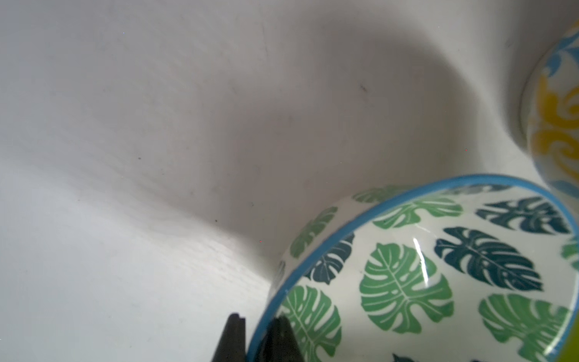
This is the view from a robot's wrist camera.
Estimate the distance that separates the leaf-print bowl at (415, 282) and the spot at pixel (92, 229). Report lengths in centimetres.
15.6 cm
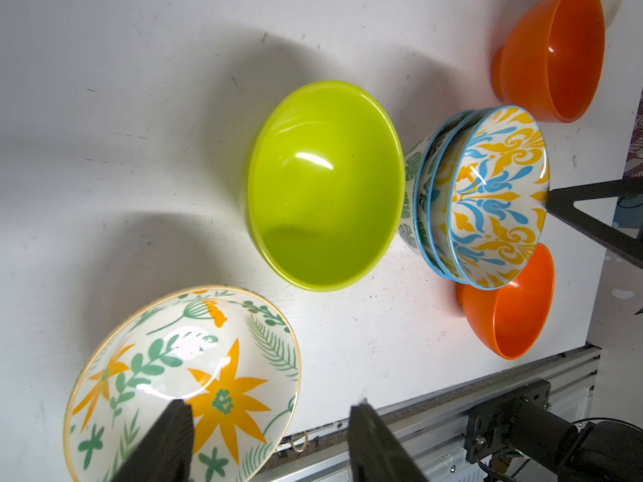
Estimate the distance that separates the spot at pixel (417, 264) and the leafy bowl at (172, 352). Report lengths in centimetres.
23.6 cm
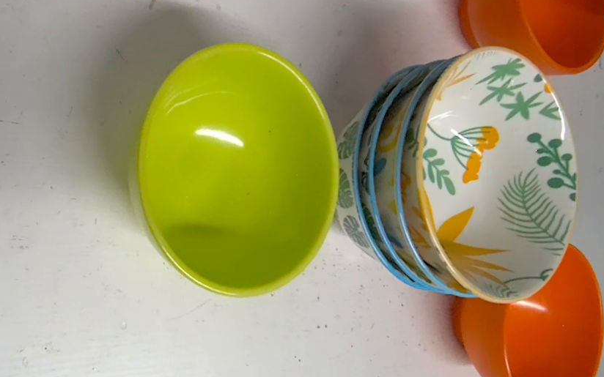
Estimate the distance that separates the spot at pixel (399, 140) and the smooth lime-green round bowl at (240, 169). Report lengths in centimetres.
8.0 cm
